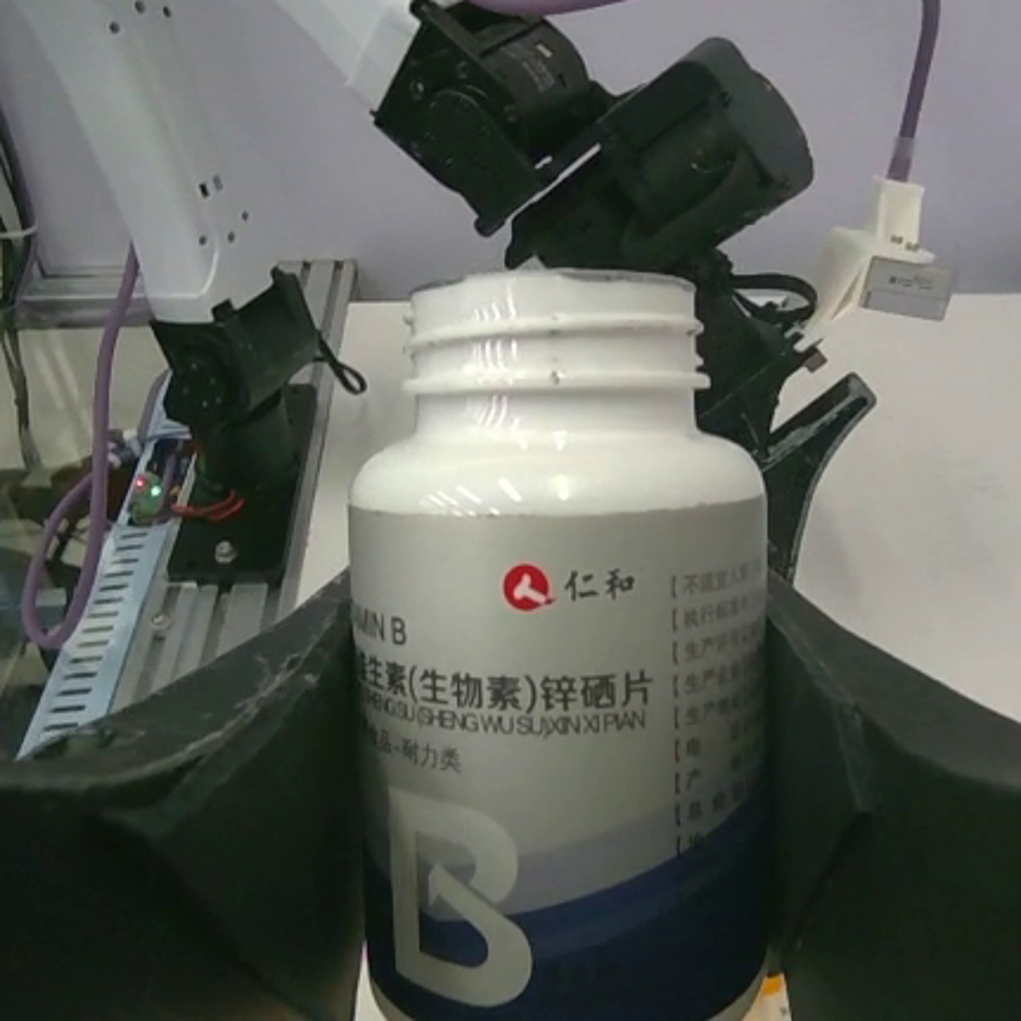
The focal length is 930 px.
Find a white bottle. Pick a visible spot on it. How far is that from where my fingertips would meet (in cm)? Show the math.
Where the fingertips would meet: pixel (565, 568), depth ≈ 14.9 cm
White bottle: pixel (557, 546), depth ≈ 9.0 cm
Forward = object depth − fingertip depth = 9.0 − 14.9 = -5.9 cm
Right of the fingertips ≈ 0.0 cm
Down from the fingertips ≈ -0.9 cm
Straight-line distance = √(forward² + right² + down²) = √((-5.9)² + 0.0² + (-0.9)²) = 6.0 cm
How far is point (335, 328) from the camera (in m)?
0.789
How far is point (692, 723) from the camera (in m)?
0.096
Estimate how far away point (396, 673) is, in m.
0.097
